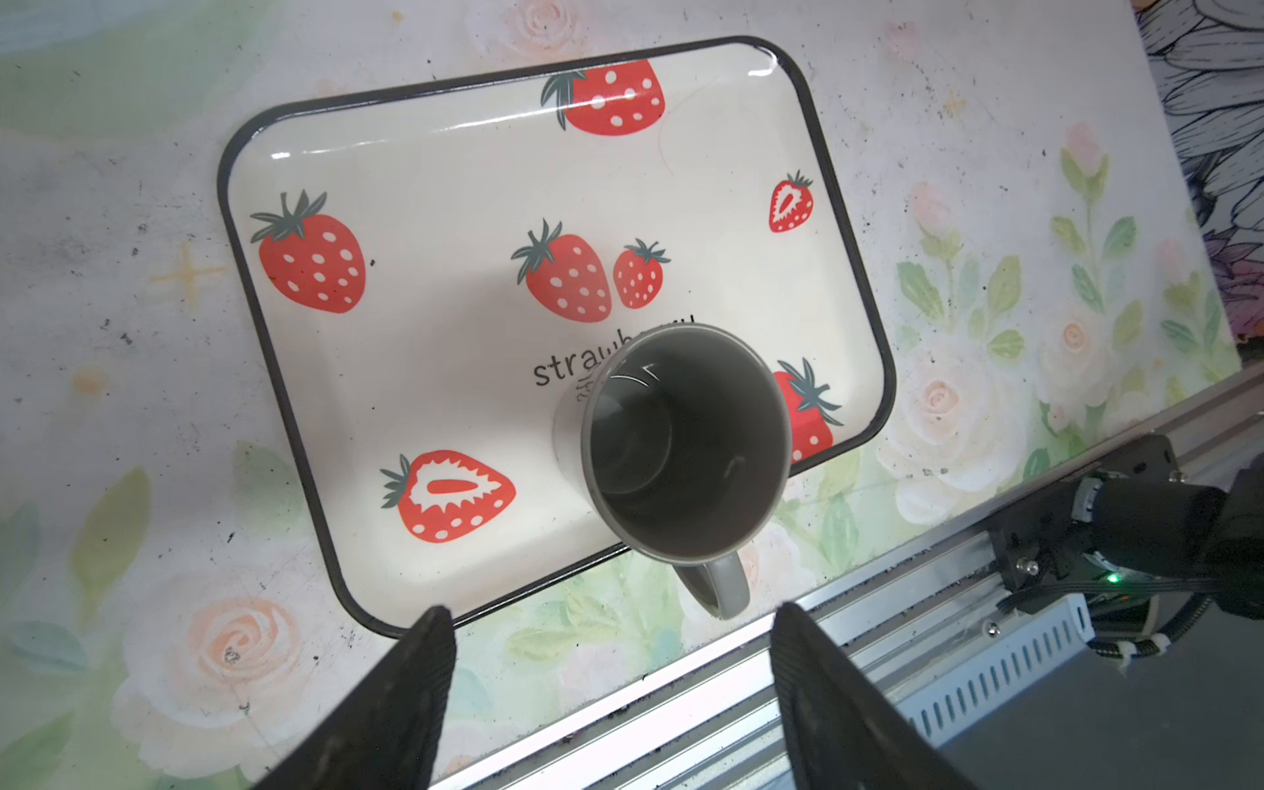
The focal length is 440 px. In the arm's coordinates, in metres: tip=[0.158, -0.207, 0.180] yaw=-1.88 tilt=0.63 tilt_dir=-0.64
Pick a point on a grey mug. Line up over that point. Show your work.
Grey mug: at (673, 421)
Spot straight below the gripper: (544, 513)
Error right in the image ~ 0.074 m
Error up in the image ~ 0.050 m
Image right, in the arm's axes = (cos(yaw), sin(yaw)) = (cos(-1.88), sin(-1.88)) = (-0.304, -0.953)
Image up, in the arm's axes = (-sin(yaw), cos(yaw)) = (0.953, -0.304)
Move = error right * image right + error up * image up = 0.074 * (-0.304, -0.953) + 0.050 * (0.953, -0.304) = (0.025, -0.086) m
New position = tip + move = (0.158, -0.207) + (0.025, -0.086) = (0.183, -0.293) m
Distance to move = sqrt(0.025**2 + (-0.086)**2) = 0.090 m
Lined up before the move (within 0.02 m)? 0.090 >= 0.02, so no
